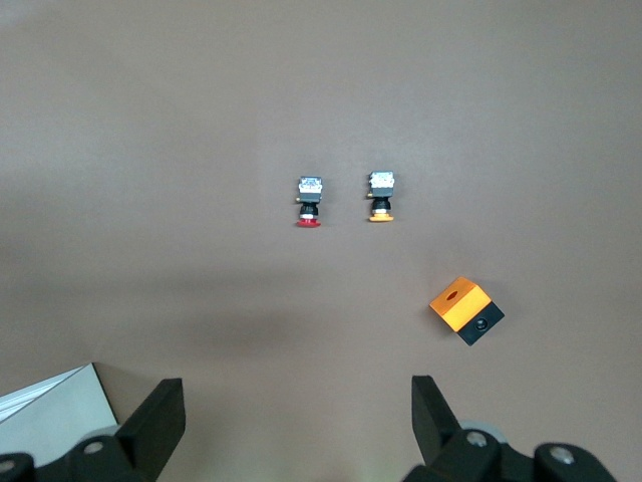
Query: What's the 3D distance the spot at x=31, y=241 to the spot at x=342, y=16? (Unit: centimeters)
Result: 63.1
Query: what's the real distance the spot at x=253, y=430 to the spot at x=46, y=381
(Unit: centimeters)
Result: 36.2
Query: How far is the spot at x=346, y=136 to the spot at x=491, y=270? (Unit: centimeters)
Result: 32.8
